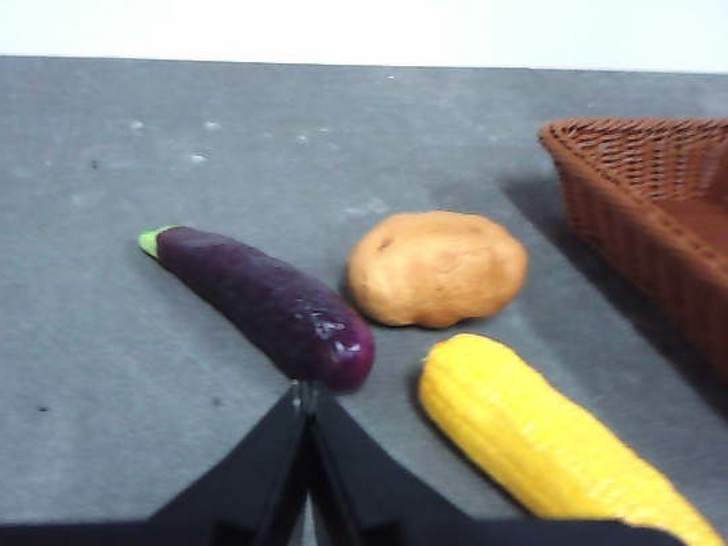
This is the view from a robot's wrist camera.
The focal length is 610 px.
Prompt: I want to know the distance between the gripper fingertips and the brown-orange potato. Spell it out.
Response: Nineteen centimetres

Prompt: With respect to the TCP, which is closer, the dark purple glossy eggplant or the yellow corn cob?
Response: The yellow corn cob

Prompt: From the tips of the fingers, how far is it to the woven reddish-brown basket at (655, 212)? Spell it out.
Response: Twenty-eight centimetres

